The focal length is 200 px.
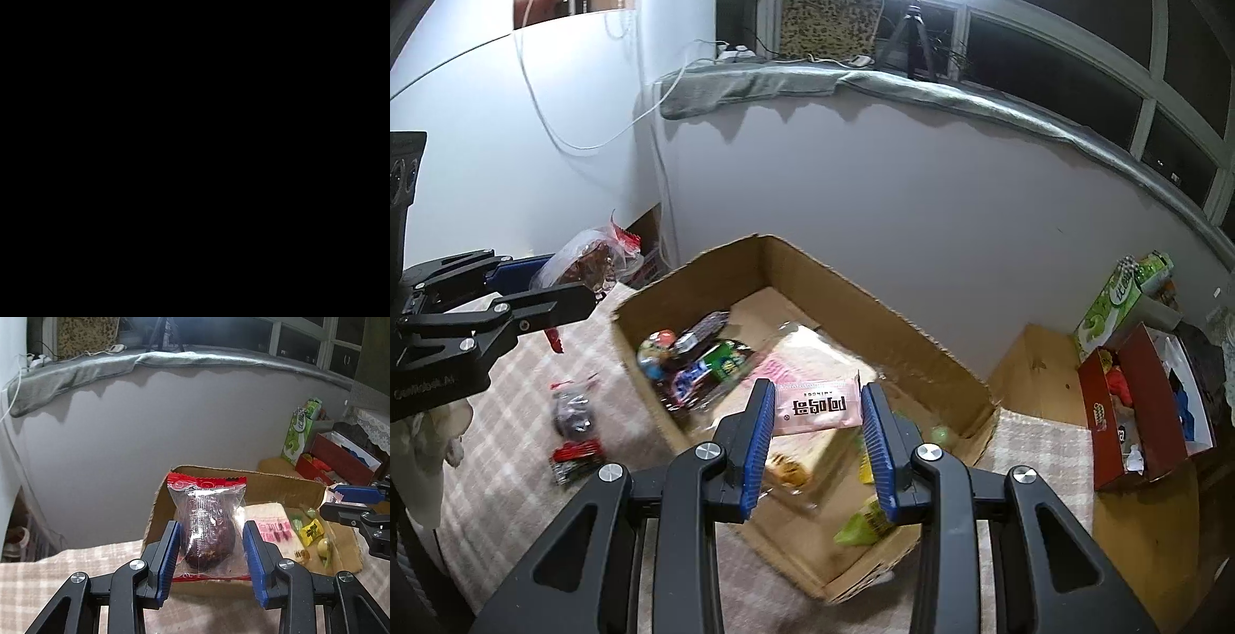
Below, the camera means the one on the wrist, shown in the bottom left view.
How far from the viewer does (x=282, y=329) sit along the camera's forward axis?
1.226 meters

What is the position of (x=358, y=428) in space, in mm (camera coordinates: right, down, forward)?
(902, -264, 837)

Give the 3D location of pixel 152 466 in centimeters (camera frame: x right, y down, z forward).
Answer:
(-14.3, -3.2, 67.9)

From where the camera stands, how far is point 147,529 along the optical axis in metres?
0.206

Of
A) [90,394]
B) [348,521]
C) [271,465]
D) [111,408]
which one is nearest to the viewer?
[348,521]

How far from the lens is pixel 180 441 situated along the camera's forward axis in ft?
2.189

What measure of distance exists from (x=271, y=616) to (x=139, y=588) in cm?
19.6

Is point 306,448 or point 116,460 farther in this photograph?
point 306,448

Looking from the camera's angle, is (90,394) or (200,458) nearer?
(90,394)

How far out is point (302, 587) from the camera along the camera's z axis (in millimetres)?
60

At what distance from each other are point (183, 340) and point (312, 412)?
3.003 feet

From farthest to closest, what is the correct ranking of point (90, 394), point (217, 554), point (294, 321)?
point (294, 321)
point (90, 394)
point (217, 554)

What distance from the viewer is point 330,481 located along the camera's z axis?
656 mm

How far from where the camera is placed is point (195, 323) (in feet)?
3.451

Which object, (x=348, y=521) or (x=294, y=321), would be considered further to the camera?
(x=294, y=321)

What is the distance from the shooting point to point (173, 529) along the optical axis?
109mm

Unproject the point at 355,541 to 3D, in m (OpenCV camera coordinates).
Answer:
(0.203, 0.086, 0.189)

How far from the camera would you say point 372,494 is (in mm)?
144

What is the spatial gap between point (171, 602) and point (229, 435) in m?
0.624

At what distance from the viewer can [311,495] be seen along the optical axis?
296 mm

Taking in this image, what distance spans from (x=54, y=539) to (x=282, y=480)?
0.874 m

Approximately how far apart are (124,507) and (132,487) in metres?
0.100

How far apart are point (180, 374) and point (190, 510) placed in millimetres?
520
